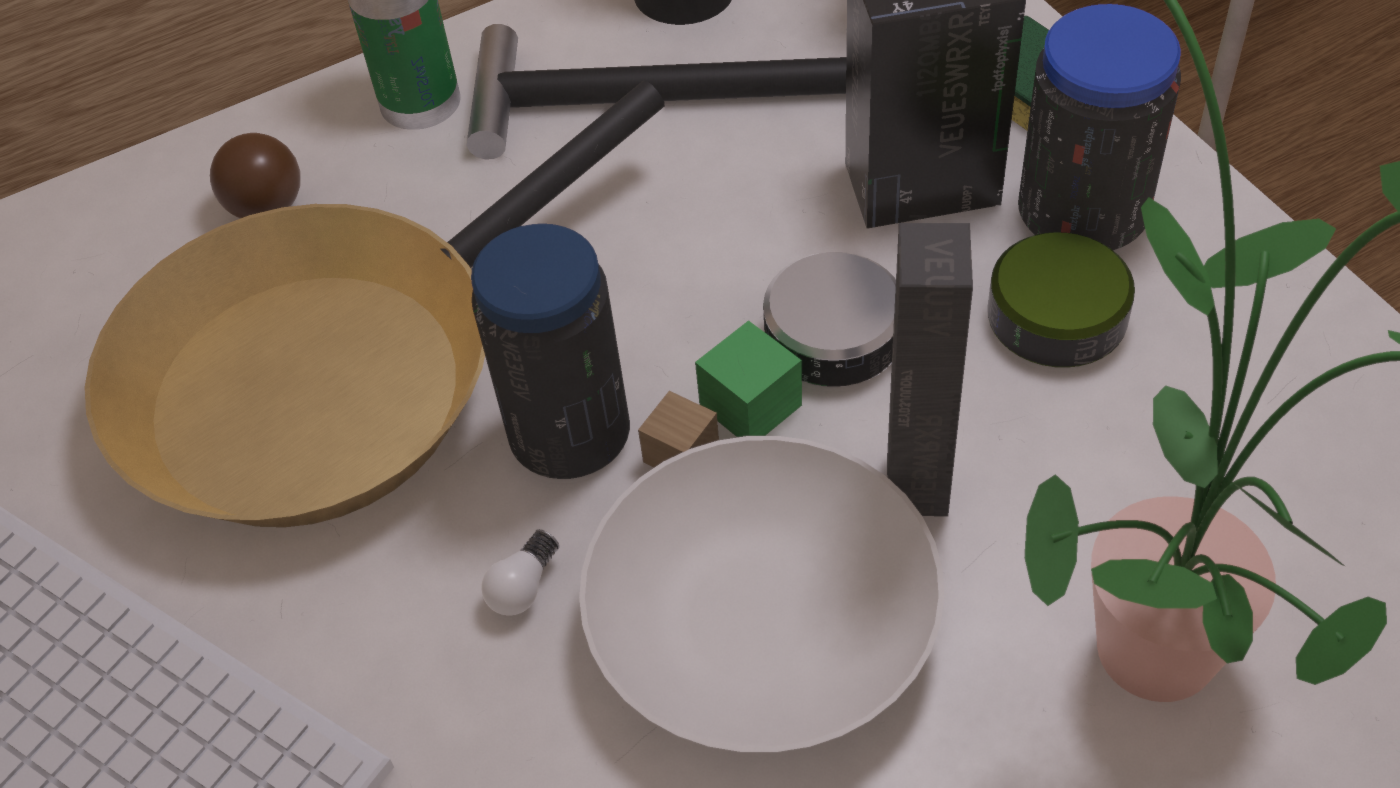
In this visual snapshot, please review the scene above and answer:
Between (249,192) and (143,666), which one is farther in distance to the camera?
(249,192)

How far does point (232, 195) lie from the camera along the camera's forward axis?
1.05m

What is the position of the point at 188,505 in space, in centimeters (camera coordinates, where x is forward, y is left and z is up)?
(90.9, 28.7, -6.3)

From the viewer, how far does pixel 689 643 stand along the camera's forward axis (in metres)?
0.87

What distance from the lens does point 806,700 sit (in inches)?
33.20

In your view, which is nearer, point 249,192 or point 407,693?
point 407,693

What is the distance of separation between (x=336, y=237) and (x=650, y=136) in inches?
8.95

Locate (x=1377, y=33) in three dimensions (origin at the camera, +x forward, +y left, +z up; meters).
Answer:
(2.360, -0.989, 0.526)

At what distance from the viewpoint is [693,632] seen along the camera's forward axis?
0.87m

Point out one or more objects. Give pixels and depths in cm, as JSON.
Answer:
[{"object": "jar", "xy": [551, 349], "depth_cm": 84.4}, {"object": "block", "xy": [676, 429], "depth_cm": 92.2}]

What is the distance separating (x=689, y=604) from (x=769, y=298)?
0.20 meters

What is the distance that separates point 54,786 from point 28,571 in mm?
138

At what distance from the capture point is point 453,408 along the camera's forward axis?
959mm

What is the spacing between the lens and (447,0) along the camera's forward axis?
1.41 meters

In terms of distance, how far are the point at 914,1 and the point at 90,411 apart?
53.2 cm

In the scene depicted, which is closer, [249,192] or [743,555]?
[743,555]

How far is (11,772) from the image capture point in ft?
2.74

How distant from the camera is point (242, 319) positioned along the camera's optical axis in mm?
1032
